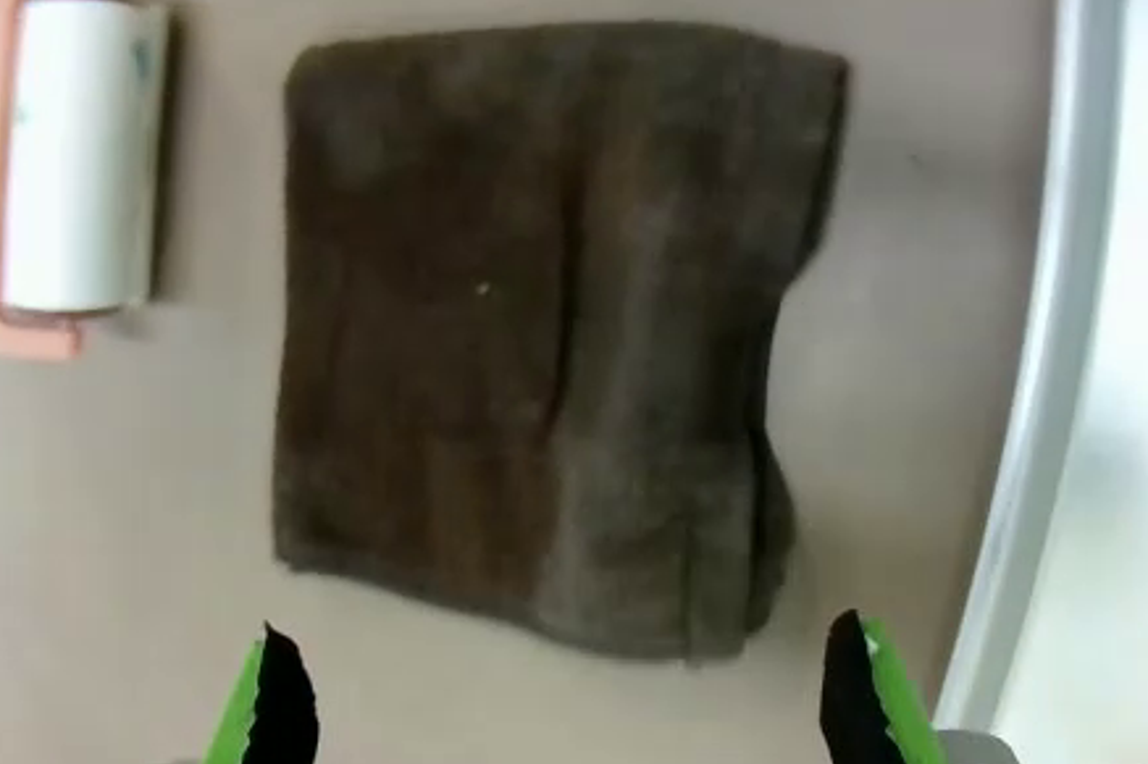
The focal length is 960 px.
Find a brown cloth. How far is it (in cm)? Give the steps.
Pixel: (555, 227)
Edge pixels: (503, 617), (573, 27)
Size in pixels = sqrt((573 - 503)**2 + (617 - 27)**2) = 594 px
Real size ~ 16.4 cm
Depth = focal length * real size / size in pixels = 960 * 16.4 / 594 = 26.5 cm
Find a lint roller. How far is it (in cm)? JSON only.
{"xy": [40, 166], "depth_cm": 28.0}
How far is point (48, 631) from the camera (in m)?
0.396
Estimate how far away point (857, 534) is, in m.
0.227
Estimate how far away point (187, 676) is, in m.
0.350
